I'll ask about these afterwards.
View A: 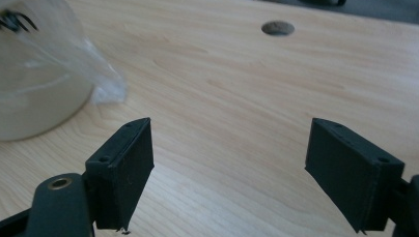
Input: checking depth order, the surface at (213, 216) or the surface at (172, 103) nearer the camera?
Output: surface at (213, 216)
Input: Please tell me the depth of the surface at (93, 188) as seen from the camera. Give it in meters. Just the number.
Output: 0.065
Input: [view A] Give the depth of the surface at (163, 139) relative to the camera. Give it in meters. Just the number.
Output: 0.221
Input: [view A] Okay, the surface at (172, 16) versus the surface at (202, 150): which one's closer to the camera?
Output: surface at (202, 150)
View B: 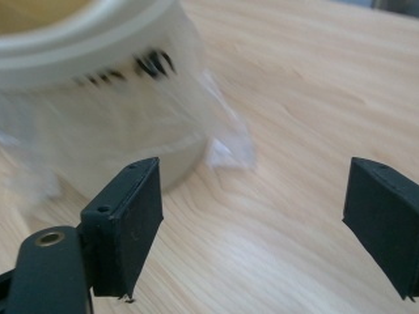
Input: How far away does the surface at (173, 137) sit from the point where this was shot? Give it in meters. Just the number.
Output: 0.188
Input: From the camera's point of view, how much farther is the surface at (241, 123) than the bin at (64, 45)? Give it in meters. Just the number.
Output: 0.140
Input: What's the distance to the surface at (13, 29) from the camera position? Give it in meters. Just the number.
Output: 0.195
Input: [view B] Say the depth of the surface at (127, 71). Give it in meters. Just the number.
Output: 0.153
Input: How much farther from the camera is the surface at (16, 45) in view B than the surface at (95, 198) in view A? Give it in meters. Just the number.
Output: 0.066
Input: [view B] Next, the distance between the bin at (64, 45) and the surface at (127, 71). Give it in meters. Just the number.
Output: 0.031
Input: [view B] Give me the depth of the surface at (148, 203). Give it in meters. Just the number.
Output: 0.091
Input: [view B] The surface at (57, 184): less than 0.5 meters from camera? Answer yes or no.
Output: Yes.
